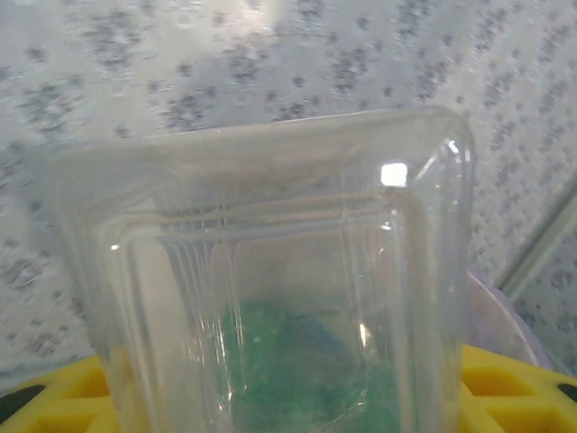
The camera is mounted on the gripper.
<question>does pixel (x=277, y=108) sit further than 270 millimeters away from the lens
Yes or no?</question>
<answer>Yes</answer>
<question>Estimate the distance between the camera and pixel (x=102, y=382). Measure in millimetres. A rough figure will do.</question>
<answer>69 millimeters</answer>
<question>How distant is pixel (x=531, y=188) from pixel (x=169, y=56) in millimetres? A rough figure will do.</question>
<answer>643 millimeters</answer>
